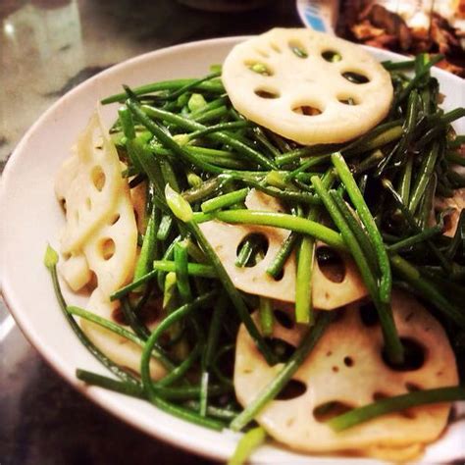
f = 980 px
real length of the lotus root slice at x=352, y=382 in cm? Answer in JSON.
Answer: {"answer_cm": 6.2}
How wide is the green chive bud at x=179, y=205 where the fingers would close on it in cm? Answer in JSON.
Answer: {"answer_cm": 0.5}
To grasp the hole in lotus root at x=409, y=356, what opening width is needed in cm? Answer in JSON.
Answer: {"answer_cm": 1.2}
